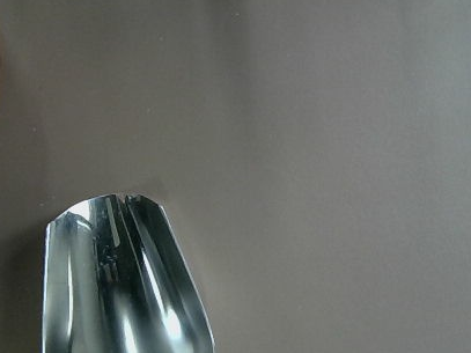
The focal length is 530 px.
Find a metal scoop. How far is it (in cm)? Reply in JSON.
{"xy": [127, 342], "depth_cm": 31.9}
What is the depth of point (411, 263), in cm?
36.0
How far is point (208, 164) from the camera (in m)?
0.345
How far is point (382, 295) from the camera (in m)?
0.359
